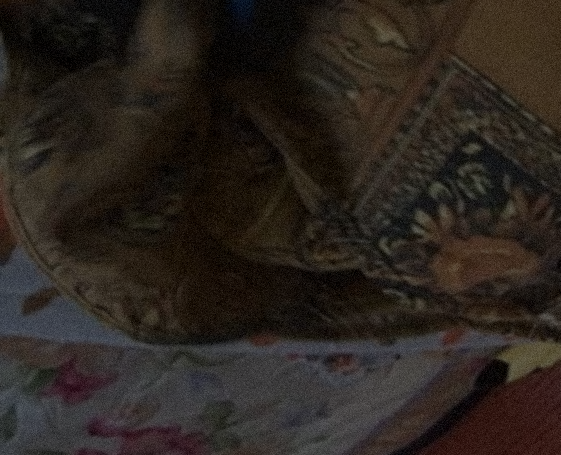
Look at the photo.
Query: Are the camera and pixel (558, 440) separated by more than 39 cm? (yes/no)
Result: yes
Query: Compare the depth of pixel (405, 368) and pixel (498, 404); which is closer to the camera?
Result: pixel (405, 368)
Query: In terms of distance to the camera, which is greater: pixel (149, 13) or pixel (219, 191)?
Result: pixel (219, 191)
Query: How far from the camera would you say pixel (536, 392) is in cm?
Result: 100.9
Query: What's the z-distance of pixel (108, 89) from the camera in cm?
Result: 9.6
